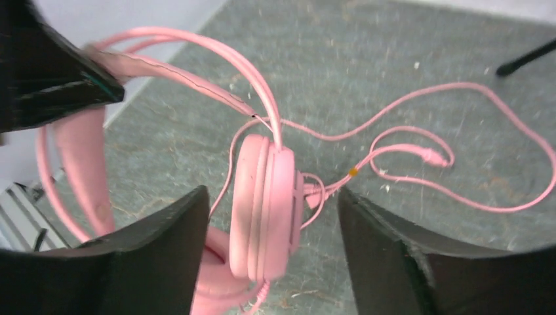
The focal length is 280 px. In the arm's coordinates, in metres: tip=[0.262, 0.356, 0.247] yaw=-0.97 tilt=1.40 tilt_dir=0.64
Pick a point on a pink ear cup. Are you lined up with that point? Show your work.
Pink ear cup: pixel (261, 236)
Going straight down, the gripper lands at: (284, 206)
Offset right in the picture ≈ -0.016 m
Offset up in the picture ≈ -0.016 m
Picture right, in the arm's axes = (cos(yaw), sin(yaw)) = (cos(-0.97), sin(-0.97)) = (0.565, -0.825)
Picture up, in the arm's axes = (-sin(yaw), cos(yaw)) = (0.825, 0.565)
Move = offset right × picture right + offset up × picture up = -0.016 × (0.565, -0.825) + (-0.016) × (0.825, 0.565) = (-0.022, 0.004) m
New position = tip + move = (0.262, 0.356) + (-0.022, 0.004) = (0.240, 0.360) m
Length of the move = √((-0.022)² + 0.004²) = 0.022 m
Lined up (within 0.02 m)? 0.022 ≥ 0.02, so no
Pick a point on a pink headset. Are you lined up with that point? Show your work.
Pink headset: pixel (246, 255)
Going straight down, the gripper lands at: (284, 206)
Offset right in the picture ≈ -0.028 m
Offset up in the picture ≈ -0.025 m
Picture right, in the arm's axes = (cos(yaw), sin(yaw)) = (cos(-0.97), sin(-0.97)) = (0.565, -0.825)
Picture up, in the arm's axes = (-sin(yaw), cos(yaw)) = (0.825, 0.565)
Move = offset right × picture right + offset up × picture up = -0.028 × (0.565, -0.825) + (-0.025) × (0.825, 0.565) = (-0.036, 0.009) m
New position = tip + move = (0.262, 0.356) + (-0.036, 0.009) = (0.226, 0.365) m
Length of the move = √((-0.036)² + 0.009²) = 0.037 m
Lined up (within 0.02 m)? 0.037 ≥ 0.02, so no
